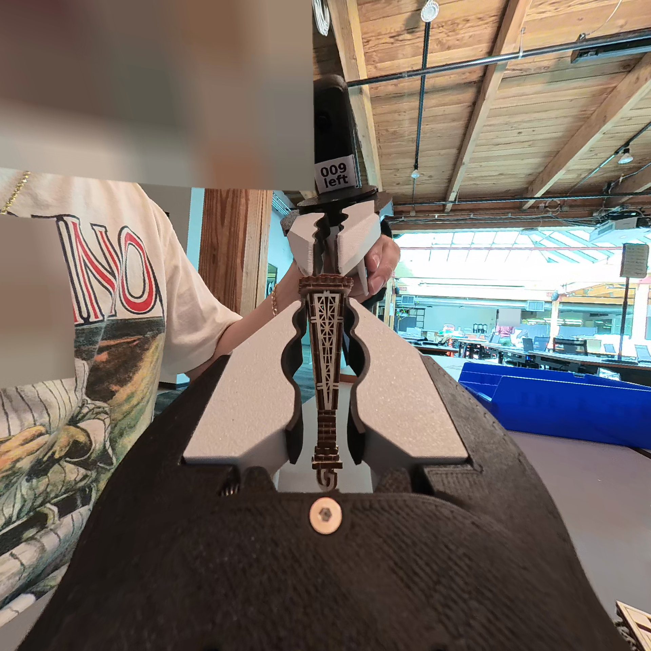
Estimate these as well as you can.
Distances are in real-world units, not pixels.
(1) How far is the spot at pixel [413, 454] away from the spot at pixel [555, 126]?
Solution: Straight line: 472.3 cm.
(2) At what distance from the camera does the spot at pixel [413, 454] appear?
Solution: About 6.4 cm from the camera.
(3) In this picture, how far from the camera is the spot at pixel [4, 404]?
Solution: 19.0 cm, roughly.
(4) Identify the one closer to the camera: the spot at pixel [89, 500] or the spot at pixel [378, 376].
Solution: Pretty sure it's the spot at pixel [378, 376].
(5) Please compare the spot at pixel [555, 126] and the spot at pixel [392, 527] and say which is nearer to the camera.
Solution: The nearer one is the spot at pixel [392, 527].
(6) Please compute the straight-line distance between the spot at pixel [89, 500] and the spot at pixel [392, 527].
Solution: Approximately 29.6 cm.
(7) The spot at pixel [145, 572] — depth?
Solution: The depth is 4.3 cm.
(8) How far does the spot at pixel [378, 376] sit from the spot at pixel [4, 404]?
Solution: That's roughly 26.5 cm.
